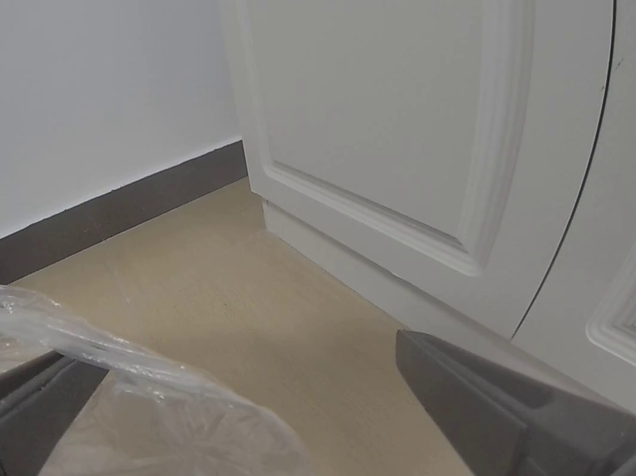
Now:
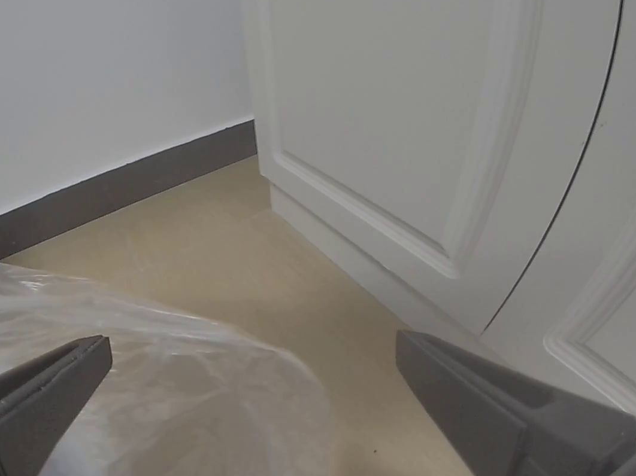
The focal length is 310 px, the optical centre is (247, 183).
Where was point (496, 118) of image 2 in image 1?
[502, 80]
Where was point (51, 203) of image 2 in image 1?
[34, 234]
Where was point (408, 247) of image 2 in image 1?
[419, 248]
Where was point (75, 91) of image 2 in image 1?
[56, 115]
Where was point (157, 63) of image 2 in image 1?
[139, 84]
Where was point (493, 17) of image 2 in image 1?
out of view
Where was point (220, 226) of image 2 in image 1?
[212, 250]
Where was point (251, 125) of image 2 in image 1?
[239, 145]
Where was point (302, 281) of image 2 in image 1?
[304, 302]
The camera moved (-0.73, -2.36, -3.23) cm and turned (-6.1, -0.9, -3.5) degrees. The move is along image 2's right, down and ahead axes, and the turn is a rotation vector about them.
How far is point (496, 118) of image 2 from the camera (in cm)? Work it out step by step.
In image 1: (502, 80)
Lens distortion: too large to triangulate
Depth ≈ 17.1 cm
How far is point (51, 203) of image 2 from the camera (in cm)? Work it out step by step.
In image 1: (34, 234)
Lens distortion: too large to triangulate
Depth ≈ 55.2 cm
